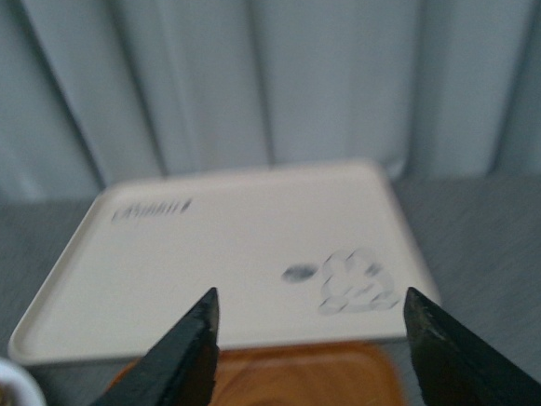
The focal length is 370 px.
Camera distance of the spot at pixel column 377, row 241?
Around 15.5 inches.
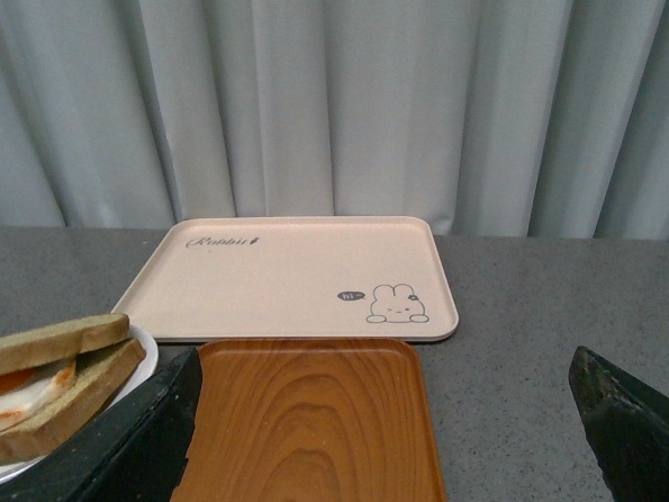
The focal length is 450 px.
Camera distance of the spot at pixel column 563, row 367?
Around 16.6 inches.
